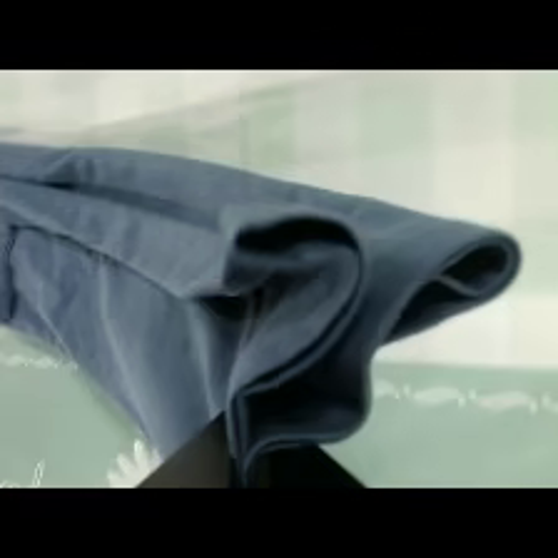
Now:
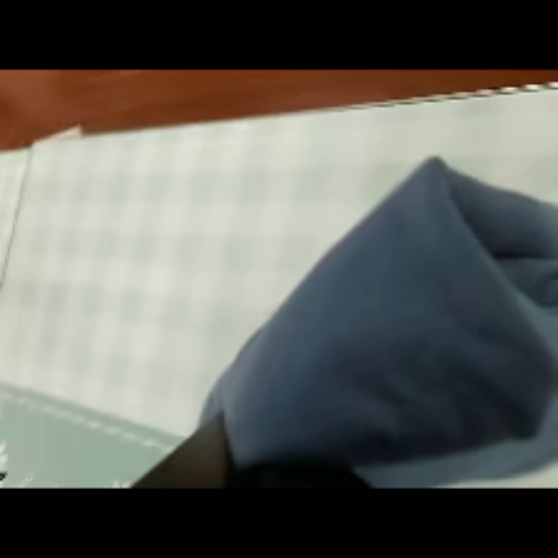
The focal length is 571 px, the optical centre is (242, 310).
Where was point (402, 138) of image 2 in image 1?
out of view
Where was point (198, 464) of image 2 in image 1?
on the gripper
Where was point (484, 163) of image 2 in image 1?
out of view
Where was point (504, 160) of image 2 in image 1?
out of view
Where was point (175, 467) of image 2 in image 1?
on the gripper
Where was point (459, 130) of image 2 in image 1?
out of view
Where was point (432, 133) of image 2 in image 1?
out of view
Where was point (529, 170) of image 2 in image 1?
out of view
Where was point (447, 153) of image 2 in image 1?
out of view
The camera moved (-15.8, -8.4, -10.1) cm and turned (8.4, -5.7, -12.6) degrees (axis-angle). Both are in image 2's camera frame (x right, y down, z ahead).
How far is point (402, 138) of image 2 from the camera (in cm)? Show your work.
Same point in image 1: out of view, so can't triangulate
Estimated depth ≈ 55.1 cm
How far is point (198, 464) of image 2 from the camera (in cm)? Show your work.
Same point in image 1: it moves with the camera, so can't triangulate
Estimated depth ≈ 14.2 cm
